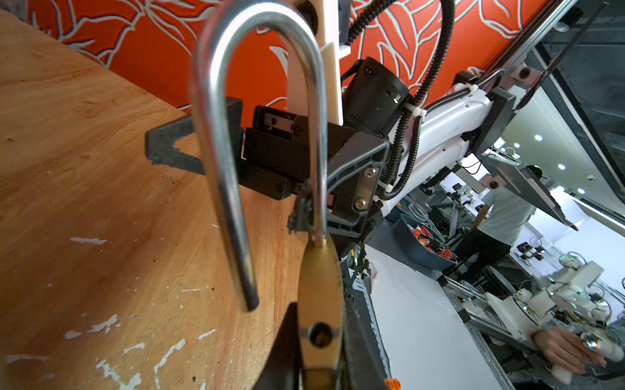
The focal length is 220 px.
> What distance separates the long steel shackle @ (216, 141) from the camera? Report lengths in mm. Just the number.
46
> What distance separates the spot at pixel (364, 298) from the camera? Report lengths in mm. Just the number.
437
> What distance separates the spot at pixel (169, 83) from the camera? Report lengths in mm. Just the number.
568
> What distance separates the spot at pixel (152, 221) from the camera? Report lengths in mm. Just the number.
291
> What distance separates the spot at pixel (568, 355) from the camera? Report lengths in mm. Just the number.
630
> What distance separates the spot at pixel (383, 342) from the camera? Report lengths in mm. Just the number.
385
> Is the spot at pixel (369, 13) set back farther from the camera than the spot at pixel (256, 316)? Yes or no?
No.
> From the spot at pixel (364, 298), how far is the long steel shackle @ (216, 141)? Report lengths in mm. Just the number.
461
